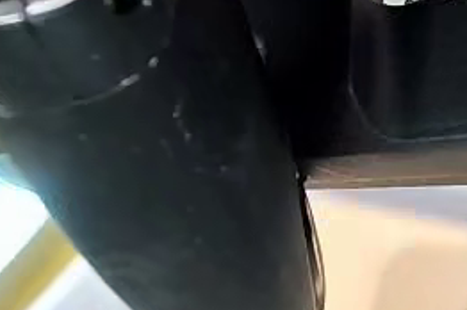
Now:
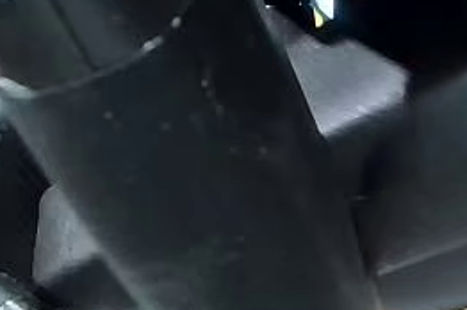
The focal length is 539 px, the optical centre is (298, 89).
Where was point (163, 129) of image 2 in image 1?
on the gripper
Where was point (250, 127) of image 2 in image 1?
on the gripper
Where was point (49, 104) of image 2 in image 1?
on the gripper
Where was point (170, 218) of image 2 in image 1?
on the gripper
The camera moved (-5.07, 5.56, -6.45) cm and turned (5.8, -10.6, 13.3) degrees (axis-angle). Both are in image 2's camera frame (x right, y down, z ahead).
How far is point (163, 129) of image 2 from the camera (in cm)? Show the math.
In image 1: it moves with the camera, so can't triangulate
Estimated depth: about 5.7 cm
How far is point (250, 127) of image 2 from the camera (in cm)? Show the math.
In image 1: it moves with the camera, so can't triangulate
Estimated depth: about 6.2 cm
